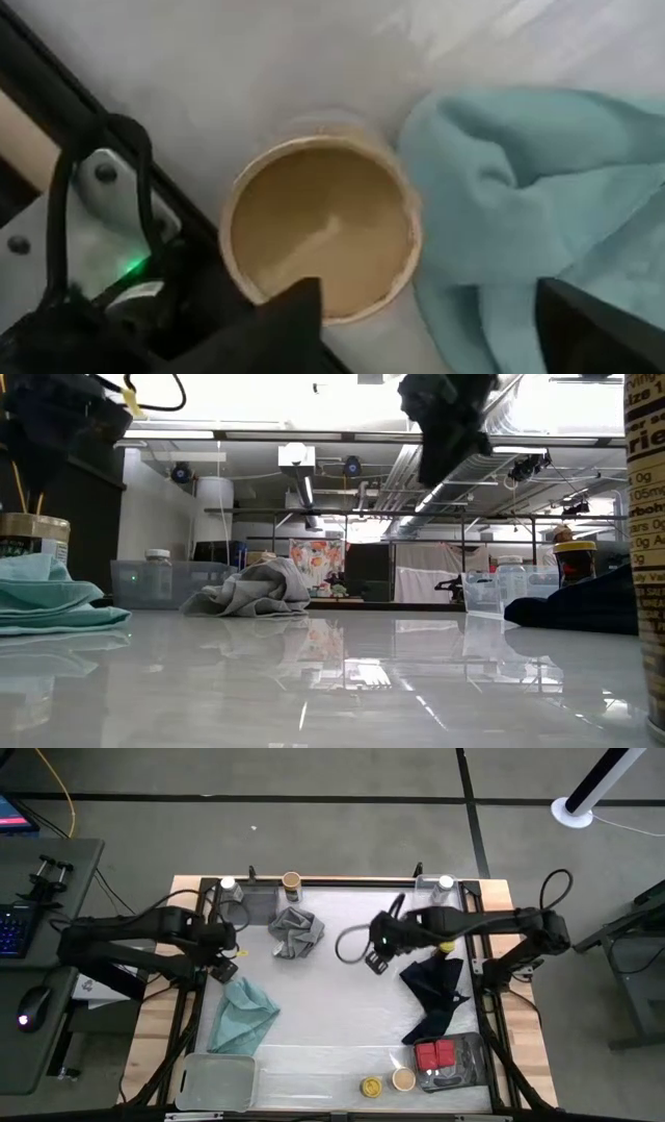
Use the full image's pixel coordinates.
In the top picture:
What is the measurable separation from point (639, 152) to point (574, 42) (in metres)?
0.067

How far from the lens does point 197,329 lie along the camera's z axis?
19.2 centimetres

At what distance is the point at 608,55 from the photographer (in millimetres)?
234

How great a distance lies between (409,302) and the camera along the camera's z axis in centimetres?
26.9

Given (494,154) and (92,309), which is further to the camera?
(494,154)

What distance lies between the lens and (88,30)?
0.236 meters

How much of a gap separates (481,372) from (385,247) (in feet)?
0.511

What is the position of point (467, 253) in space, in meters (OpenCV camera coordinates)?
(0.066, 0.032, 0.227)

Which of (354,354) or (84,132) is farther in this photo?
(354,354)

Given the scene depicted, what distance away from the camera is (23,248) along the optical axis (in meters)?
0.234

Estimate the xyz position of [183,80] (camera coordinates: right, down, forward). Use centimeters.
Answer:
(-6.9, -5.0, 24.1)

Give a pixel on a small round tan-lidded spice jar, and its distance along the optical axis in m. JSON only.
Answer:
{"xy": [324, 229], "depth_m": 0.151}

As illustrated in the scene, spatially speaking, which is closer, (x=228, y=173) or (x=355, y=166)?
(x=355, y=166)

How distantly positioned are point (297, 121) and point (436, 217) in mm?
84

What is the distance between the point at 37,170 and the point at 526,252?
234mm

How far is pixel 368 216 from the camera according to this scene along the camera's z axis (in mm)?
146

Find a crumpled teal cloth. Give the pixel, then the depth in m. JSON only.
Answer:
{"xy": [550, 229], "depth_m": 0.205}

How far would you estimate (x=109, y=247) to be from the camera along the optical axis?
23.2 centimetres

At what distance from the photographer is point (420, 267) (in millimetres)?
254
